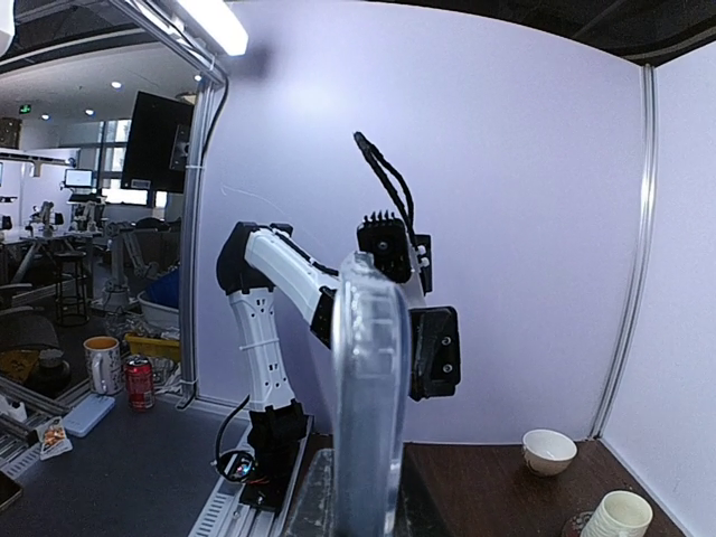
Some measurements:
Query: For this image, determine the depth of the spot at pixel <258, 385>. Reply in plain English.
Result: Looks like 552 mm.
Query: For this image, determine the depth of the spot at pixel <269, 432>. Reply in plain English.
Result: Looks like 532 mm.
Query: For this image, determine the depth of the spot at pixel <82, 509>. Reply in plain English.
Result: Looks like 381 mm.
